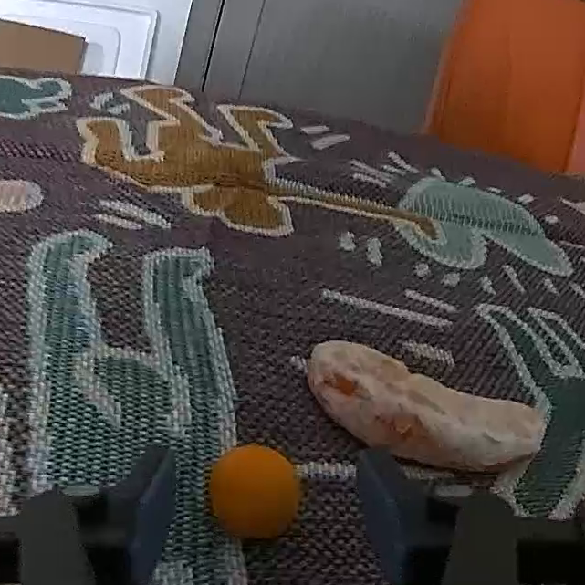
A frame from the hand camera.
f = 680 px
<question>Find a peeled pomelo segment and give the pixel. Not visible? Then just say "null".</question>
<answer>(421,408)</answer>
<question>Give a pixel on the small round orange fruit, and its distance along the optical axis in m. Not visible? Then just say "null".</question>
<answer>(254,492), 0.16 m</answer>
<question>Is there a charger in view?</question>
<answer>nope</answer>
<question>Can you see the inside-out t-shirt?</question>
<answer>nope</answer>
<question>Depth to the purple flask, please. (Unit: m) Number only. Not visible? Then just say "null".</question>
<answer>null</answer>
